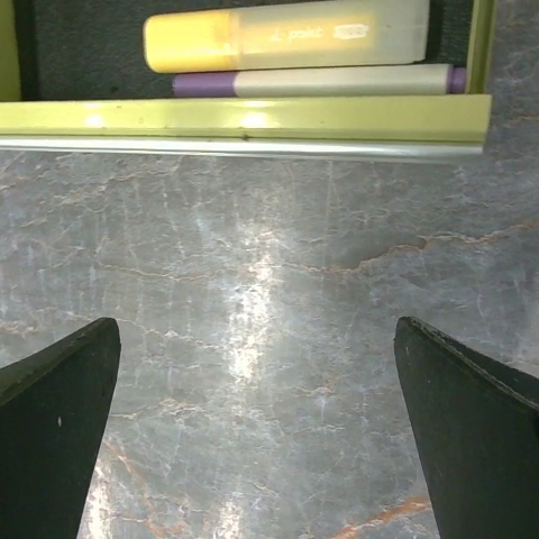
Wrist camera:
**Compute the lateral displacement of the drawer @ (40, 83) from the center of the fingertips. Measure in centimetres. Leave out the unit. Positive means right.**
-12

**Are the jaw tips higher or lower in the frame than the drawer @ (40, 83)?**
lower

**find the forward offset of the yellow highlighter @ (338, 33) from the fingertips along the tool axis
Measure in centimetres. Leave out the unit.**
10

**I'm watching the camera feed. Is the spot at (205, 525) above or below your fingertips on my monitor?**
below

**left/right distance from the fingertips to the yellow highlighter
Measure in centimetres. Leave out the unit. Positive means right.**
+3

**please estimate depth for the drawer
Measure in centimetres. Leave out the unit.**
26

